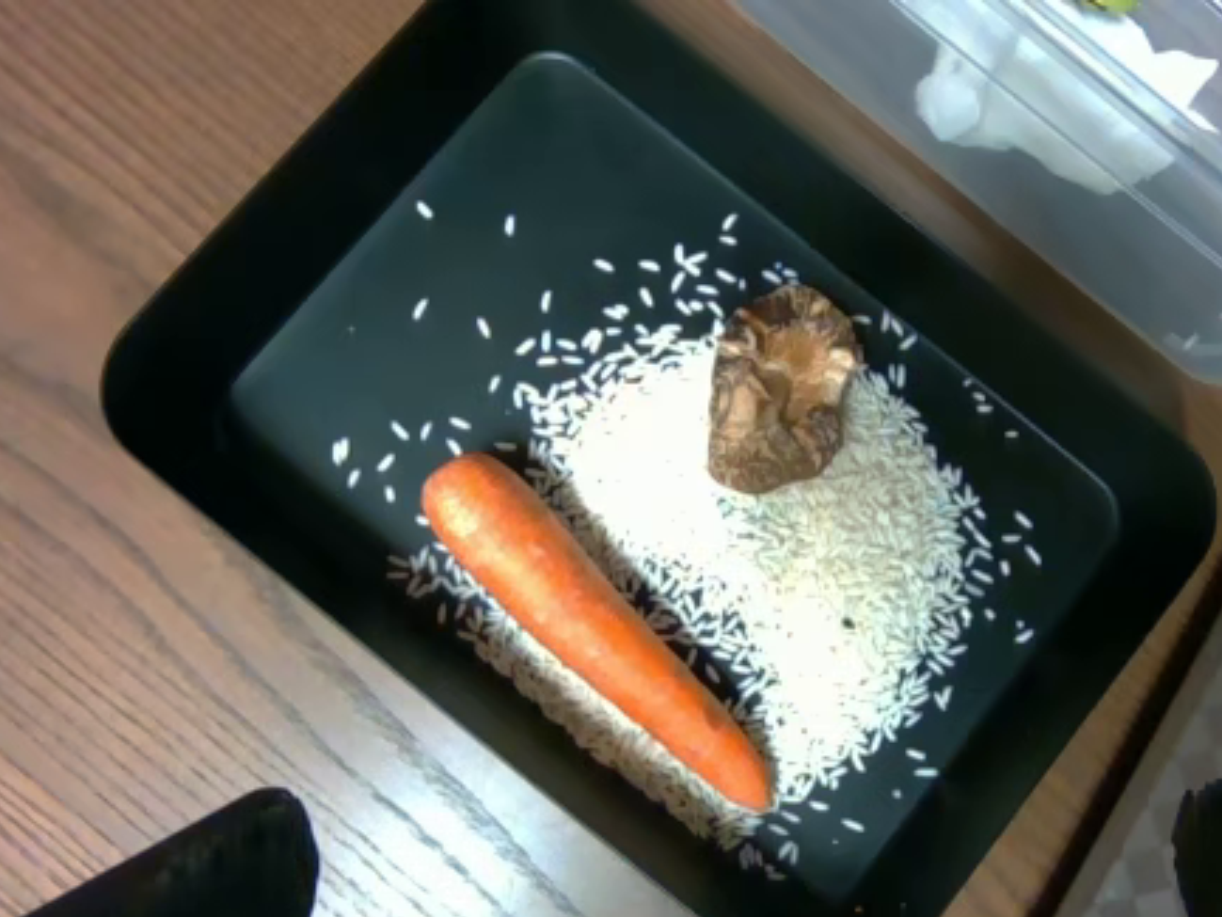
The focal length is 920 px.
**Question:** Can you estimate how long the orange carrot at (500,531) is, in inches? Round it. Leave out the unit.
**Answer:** 5

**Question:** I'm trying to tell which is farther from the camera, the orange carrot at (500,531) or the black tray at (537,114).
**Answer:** black tray

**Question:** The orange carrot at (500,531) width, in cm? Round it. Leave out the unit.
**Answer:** 2

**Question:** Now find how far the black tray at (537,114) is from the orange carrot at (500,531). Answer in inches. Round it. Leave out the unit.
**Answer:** 6

